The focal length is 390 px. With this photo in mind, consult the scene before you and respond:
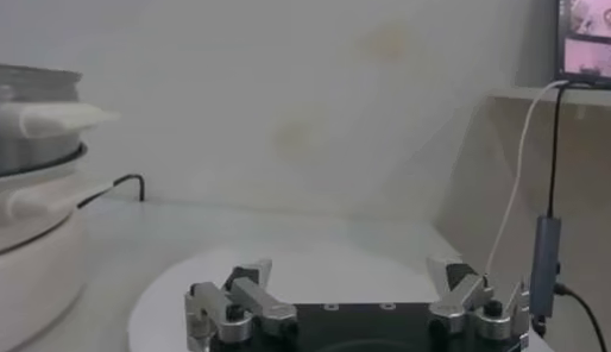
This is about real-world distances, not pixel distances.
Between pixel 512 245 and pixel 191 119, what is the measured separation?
655 millimetres

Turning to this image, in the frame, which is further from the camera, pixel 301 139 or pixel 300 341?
pixel 301 139

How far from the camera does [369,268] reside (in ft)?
1.69

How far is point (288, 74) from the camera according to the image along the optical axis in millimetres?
698

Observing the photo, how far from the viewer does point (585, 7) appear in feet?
2.10

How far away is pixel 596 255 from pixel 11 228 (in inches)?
33.56

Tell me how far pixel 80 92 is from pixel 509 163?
2.620 feet

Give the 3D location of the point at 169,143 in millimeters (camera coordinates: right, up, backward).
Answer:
(-240, 58, -711)

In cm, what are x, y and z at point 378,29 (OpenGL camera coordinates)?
(13.1, 26.2, -69.2)

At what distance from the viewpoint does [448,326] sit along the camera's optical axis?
0.14 meters

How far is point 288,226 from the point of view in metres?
0.65

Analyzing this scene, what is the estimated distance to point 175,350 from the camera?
0.32m

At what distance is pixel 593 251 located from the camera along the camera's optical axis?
0.69m

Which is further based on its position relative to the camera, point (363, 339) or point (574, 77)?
point (574, 77)

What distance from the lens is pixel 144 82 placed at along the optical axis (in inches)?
27.03

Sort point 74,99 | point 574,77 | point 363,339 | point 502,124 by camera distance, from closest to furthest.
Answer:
point 363,339 → point 74,99 → point 574,77 → point 502,124

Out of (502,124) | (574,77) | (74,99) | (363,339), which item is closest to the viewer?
(363,339)

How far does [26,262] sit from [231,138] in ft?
1.41

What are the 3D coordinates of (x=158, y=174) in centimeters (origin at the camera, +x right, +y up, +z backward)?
(-26.2, 0.3, -72.0)

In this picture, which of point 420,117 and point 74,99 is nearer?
point 74,99

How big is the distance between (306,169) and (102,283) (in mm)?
391

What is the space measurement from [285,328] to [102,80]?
66.8 centimetres

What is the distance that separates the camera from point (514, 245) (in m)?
0.74
